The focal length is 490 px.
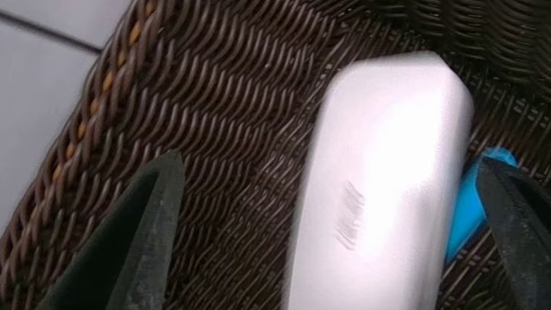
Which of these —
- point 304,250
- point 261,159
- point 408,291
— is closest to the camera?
point 408,291

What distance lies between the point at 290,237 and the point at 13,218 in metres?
0.126

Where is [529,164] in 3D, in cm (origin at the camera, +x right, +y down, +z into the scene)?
(10.9, 0.4, 20.2)

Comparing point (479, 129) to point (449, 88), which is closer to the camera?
point (449, 88)

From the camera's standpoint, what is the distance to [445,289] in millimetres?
212

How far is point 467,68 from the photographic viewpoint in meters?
0.216

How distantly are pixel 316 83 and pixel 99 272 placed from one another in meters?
0.181

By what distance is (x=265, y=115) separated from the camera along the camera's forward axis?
246 mm

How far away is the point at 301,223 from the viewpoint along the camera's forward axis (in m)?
0.200

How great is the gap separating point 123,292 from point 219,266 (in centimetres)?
19.1

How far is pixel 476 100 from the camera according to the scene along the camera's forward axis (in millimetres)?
214

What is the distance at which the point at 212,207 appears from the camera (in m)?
0.257

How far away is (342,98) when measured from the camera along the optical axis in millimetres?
204

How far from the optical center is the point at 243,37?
0.695 feet

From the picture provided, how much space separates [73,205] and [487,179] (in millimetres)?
159

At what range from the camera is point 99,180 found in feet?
0.662

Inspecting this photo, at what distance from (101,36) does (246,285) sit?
144mm

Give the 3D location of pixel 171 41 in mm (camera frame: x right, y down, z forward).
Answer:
(-39, -43, 189)

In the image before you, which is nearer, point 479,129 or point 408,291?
point 408,291

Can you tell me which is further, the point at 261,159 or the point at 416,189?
the point at 261,159

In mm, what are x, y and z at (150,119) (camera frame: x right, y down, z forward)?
(-51, -14, 202)

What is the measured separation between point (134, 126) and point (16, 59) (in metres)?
0.047

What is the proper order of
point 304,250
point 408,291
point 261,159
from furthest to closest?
1. point 261,159
2. point 304,250
3. point 408,291
